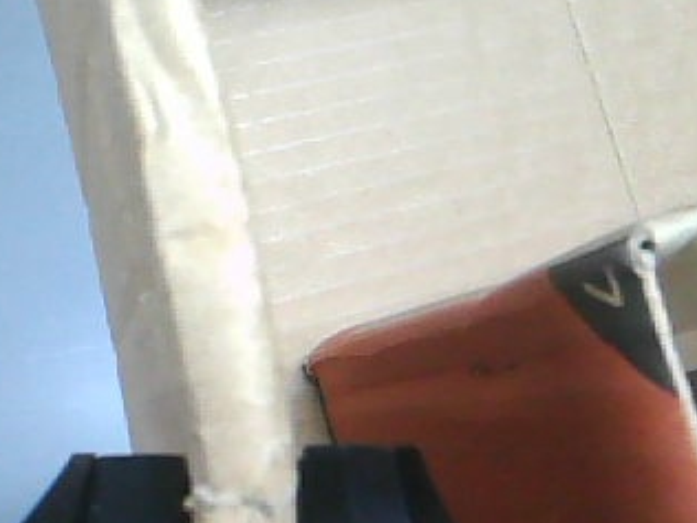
How far into the scene is the spot at (510, 171), counting from the camera?
31.3 cm.
As seen in the photo, which lies farther from the camera: the spot at (252, 204) or the spot at (197, 113)?
The spot at (252, 204).
What depth would a depth sensor at the camera report for the spot at (354, 486)?
10.5 cm.
How long would a straight line from the spot at (510, 171) to the spot at (354, 486) be?
21.8 cm.
Looking at this photo, what's the depth of the spot at (519, 497)?
22.5 cm.
How far back from the lens is the spot at (598, 14)?
33.2 cm.
